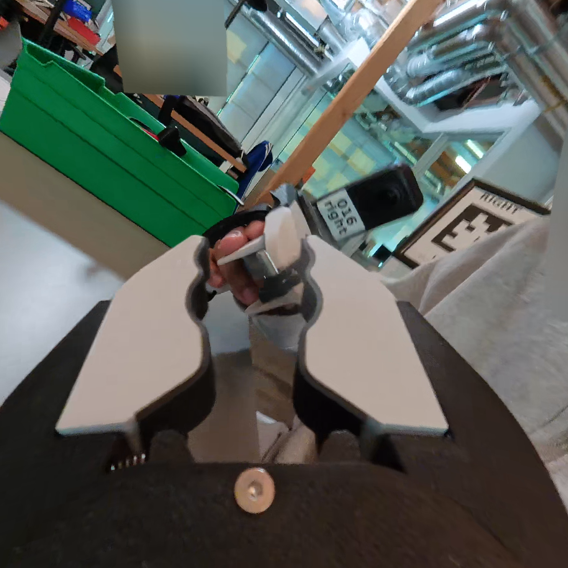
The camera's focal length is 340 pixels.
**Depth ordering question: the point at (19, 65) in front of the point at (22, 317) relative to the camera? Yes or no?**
No.

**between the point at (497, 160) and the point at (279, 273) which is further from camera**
The point at (497, 160).

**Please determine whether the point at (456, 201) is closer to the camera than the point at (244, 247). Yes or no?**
No.

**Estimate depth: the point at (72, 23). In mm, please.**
~3162 millimetres.

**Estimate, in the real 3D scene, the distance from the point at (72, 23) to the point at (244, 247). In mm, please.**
~4564 millimetres.

